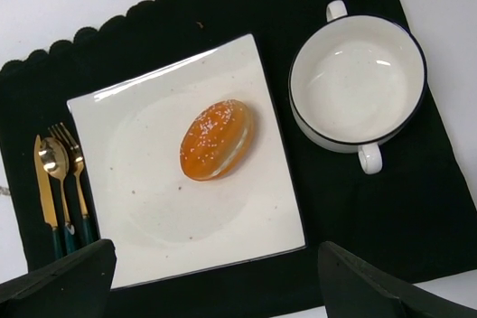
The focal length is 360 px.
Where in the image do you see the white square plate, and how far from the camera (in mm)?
(x=166, y=224), 367 mm

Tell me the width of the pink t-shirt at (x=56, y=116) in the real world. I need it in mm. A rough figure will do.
not in frame

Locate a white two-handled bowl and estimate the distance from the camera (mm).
(x=356, y=79), 326 mm

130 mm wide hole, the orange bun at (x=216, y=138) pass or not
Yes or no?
yes

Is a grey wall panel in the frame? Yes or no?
no

